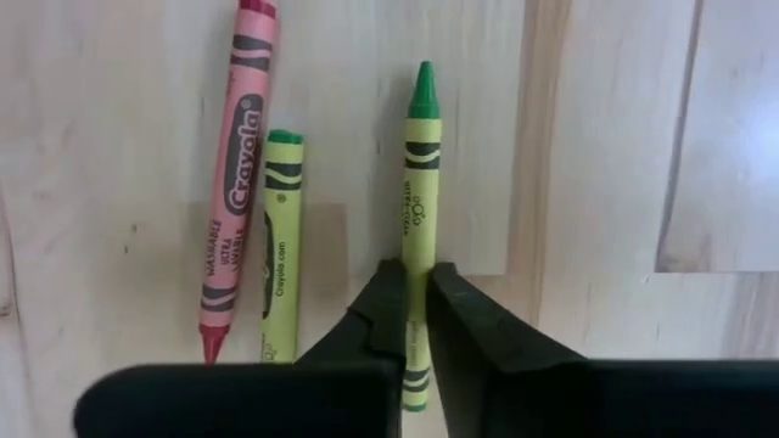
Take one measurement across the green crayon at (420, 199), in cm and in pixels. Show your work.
Physical size ≈ 9.1 cm
Edges: (412, 411), (426, 63)
Size in the image = √((426 - 412)² + (411 - 63)²) = 348 px
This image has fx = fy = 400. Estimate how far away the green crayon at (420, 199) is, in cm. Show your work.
Distance from the camera = focal length · physical size / size in the image = 400 · 9.1 / 348 = 10.5 cm
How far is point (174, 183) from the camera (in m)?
0.099
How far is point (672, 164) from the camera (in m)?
0.106
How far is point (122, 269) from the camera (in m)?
0.103
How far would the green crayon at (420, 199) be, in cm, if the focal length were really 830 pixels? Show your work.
Distance from the camera = focal length · physical size / size in the image = 830 · 9.1 / 348 = 21.7 cm
